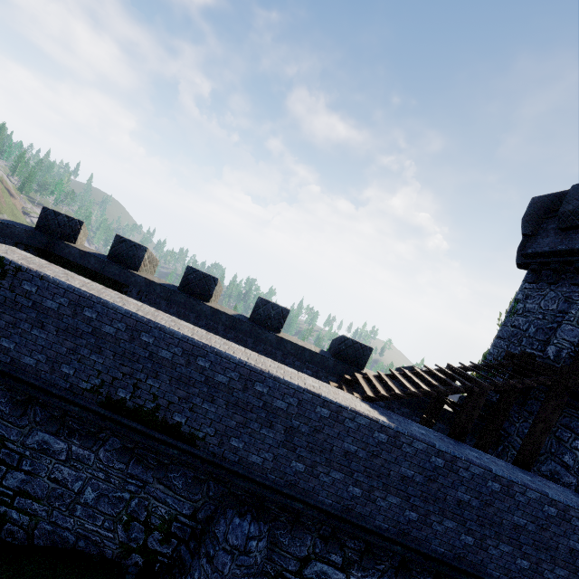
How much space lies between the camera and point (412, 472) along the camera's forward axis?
7055 mm

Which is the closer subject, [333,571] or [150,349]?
[150,349]

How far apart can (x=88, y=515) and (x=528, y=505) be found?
11.3m

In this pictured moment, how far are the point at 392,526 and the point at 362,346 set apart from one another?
18.0 feet

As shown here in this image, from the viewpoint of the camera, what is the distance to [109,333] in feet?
22.9

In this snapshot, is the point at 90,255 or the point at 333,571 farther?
the point at 90,255

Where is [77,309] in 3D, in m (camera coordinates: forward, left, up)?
(6.95, 5.10, -0.49)

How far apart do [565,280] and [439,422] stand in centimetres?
738

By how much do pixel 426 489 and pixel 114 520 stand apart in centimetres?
816

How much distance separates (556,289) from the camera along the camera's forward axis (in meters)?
11.4

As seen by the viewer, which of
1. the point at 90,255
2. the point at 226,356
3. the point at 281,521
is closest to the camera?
the point at 226,356

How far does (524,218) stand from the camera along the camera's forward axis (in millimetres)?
13453

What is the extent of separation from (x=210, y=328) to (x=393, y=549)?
838 centimetres

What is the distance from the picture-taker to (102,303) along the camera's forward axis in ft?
22.8

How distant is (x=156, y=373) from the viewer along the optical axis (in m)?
7.01

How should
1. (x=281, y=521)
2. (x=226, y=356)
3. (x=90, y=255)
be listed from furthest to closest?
(x=90, y=255)
(x=281, y=521)
(x=226, y=356)

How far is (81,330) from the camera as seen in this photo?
275 inches

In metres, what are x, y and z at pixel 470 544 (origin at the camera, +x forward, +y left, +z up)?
(7.13, -4.47, -6.27)

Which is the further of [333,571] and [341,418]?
[333,571]

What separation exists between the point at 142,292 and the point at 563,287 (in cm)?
1616

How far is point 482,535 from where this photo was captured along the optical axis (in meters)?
7.11

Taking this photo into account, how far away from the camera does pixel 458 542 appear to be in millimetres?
7133

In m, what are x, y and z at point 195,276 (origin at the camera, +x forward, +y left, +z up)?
(11.19, 3.62, 0.51)
